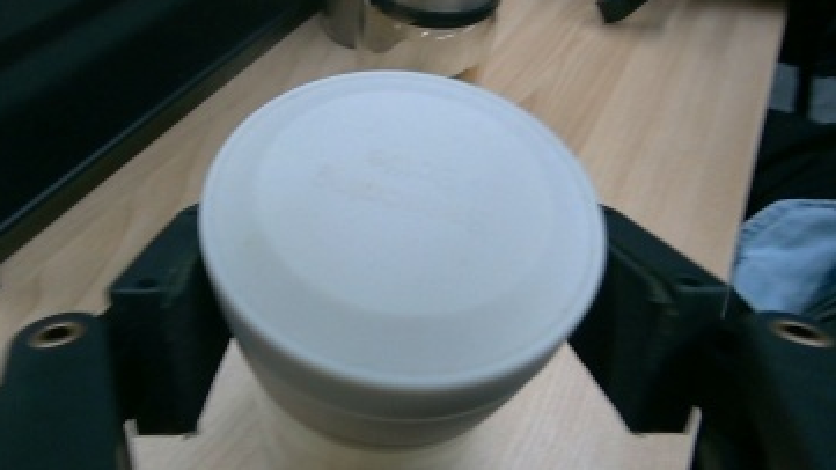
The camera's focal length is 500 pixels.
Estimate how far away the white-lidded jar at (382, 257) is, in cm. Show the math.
Real size ~ 6.5 cm
Edge pixels: (234, 332), (575, 161)
Size in pixels = sqrt((575 - 234)**2 + (332 - 161)**2) = 381 px
Distance from the camera = focal length * real size / size in pixels = 500 * 6.5 / 381 = 8.5 cm
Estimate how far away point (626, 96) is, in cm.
30.2
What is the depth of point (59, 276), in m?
0.227
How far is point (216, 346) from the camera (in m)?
0.090
